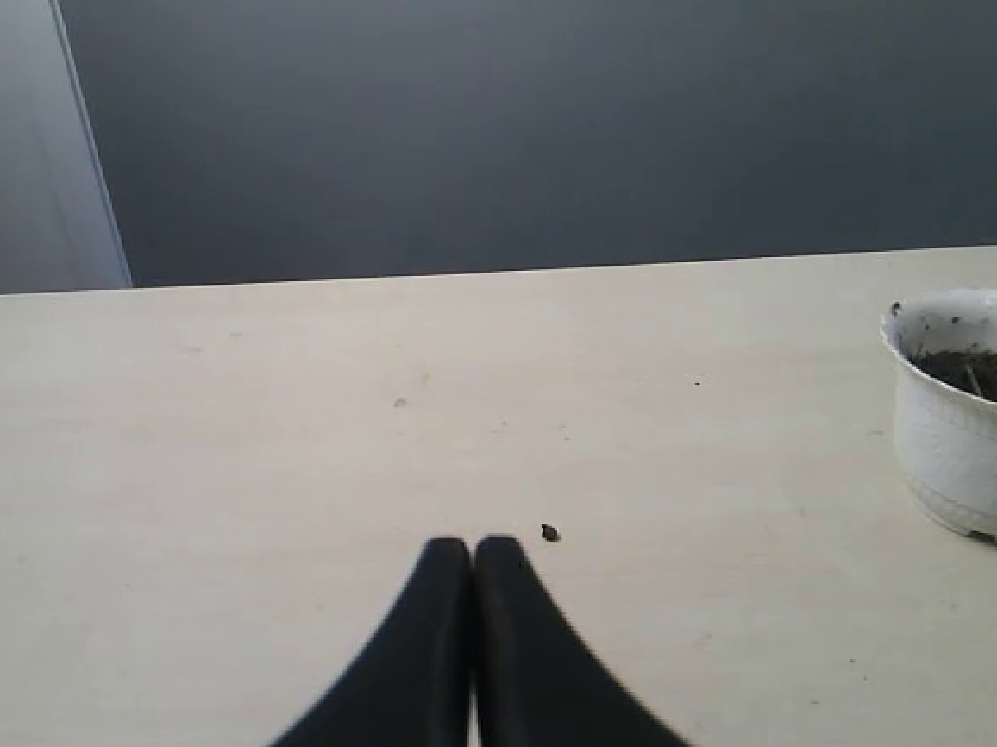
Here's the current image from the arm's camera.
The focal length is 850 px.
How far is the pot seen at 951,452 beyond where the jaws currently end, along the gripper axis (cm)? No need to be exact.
26 centimetres.
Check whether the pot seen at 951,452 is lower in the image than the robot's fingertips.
No.
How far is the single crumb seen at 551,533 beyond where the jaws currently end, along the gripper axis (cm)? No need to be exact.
27 centimetres.
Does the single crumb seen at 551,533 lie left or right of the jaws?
Right.
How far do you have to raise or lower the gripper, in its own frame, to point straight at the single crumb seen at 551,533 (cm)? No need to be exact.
15 centimetres down.
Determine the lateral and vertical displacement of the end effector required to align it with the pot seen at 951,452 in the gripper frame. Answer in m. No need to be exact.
0.23 metres to the right, then 0.10 metres down.
